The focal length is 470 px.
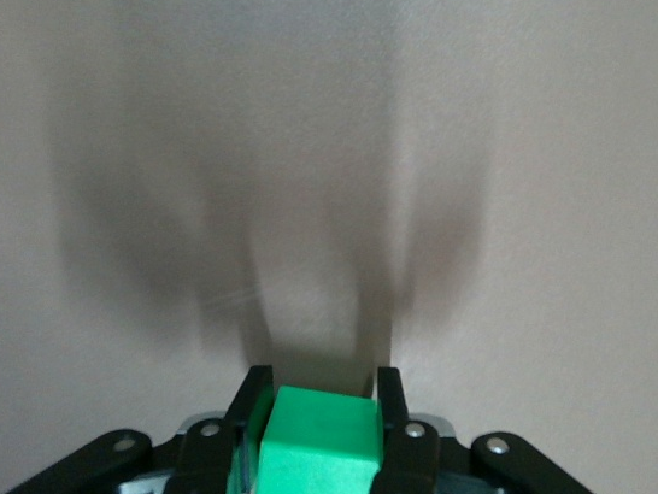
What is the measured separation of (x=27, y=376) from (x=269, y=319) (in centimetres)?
8.9

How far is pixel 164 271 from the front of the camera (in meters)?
0.162

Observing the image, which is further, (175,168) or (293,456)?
(175,168)

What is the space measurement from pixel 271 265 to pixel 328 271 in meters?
0.019

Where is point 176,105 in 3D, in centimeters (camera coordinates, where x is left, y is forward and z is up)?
(4.8, 14.9, 4.5)

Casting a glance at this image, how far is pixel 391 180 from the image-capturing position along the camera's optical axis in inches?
6.00

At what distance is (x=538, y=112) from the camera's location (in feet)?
0.479

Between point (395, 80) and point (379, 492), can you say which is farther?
point (395, 80)

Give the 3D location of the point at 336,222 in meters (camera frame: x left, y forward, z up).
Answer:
(-0.003, 0.156, 0.008)

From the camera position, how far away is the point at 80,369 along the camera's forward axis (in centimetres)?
17.0

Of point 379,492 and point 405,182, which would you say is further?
point 405,182

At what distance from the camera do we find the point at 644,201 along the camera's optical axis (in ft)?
0.495

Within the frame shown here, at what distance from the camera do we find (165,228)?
0.520 feet

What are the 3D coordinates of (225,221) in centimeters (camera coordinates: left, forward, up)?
(3.4, 15.7, 0.9)

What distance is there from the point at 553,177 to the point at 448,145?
0.122ft

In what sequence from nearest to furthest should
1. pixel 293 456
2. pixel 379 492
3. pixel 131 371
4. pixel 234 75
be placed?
pixel 379 492 → pixel 293 456 → pixel 234 75 → pixel 131 371

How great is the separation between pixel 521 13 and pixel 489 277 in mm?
85

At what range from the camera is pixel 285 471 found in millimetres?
127

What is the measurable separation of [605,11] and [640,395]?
0.442ft

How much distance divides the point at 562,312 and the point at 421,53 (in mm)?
101

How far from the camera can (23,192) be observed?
0.157m

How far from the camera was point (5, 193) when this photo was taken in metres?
0.157

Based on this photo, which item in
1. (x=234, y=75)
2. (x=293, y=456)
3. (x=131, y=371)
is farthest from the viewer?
(x=131, y=371)
